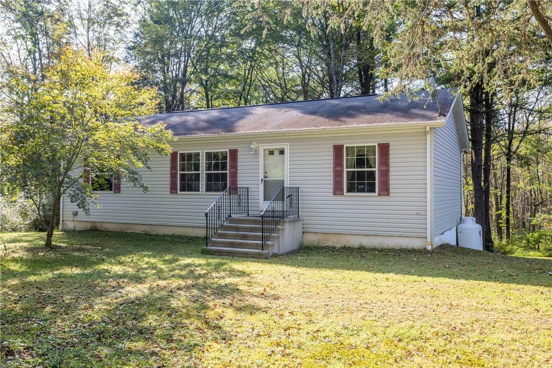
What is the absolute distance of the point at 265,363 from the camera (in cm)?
347

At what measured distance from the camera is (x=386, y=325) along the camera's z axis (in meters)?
4.35

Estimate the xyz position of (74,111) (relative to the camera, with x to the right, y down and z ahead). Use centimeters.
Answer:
(-456, -164, 891)

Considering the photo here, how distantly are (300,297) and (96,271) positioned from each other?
404 cm

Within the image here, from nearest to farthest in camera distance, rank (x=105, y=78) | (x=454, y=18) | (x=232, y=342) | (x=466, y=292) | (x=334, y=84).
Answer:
(x=232, y=342), (x=466, y=292), (x=454, y=18), (x=105, y=78), (x=334, y=84)

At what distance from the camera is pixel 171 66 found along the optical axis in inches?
921

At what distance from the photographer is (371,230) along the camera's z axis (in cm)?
1013

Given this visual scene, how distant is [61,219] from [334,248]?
415 inches

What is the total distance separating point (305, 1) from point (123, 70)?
16.3 ft

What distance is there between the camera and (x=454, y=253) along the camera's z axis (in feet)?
32.4

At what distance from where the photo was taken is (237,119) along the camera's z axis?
12.9 meters

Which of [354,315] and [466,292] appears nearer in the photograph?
[354,315]

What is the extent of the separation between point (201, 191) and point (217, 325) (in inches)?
321

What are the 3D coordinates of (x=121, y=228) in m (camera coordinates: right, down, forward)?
(-5.29, 1.52, 13.48)

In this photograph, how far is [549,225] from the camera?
20.9 metres

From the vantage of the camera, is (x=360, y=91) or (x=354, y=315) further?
(x=360, y=91)

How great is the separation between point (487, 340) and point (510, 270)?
4.72 m

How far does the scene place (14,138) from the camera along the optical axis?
8.22m

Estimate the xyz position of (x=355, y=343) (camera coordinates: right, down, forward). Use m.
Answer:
(0.77, 1.56, 3.85)

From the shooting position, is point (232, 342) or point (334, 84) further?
point (334, 84)

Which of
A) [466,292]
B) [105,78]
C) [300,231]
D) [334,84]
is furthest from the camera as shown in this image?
[334,84]

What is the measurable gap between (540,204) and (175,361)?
24.2 m

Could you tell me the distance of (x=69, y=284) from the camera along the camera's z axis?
6164 millimetres
